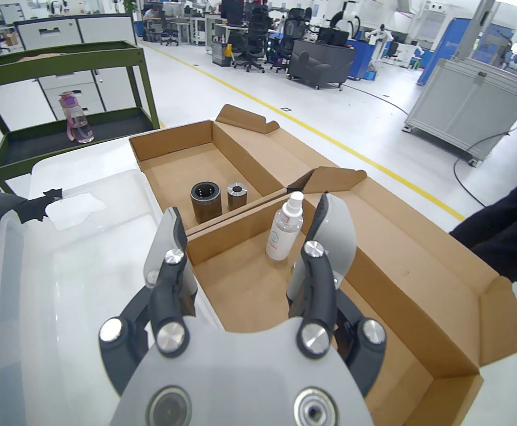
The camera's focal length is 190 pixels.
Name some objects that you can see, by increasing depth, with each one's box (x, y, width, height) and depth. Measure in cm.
cardboard box: [187, 167, 330, 259]; 23.0 cm
white spray bottle: [266, 191, 38, 70]; 26.6 cm
small metal cylinder: [190, 182, 32, 42]; 35.2 cm
small metal cylinder: [227, 182, 21, 29]; 38.3 cm
cardboard box: [130, 105, 202, 129]; 44.7 cm
pink water bottle: [59, 92, 35, 51]; 83.7 cm
black office chair: [304, 7, 8, 16]; 302.7 cm
black office chair: [270, 18, 36, 55]; 331.7 cm
black office chair: [234, 13, 38, 60]; 368.1 cm
black office chair: [160, 10, 19, 36]; 493.2 cm
black office chair: [386, 41, 13, 17]; 541.5 cm

